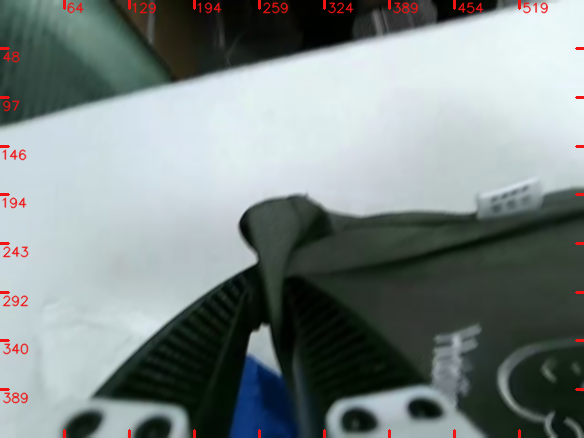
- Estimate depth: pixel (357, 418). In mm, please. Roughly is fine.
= 74
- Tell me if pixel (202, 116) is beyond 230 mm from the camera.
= Yes.
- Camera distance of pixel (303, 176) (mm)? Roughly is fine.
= 330
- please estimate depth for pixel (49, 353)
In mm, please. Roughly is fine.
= 322
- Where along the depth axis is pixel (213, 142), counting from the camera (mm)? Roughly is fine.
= 360
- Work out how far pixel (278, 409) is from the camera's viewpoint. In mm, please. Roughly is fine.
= 263
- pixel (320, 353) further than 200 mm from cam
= No.
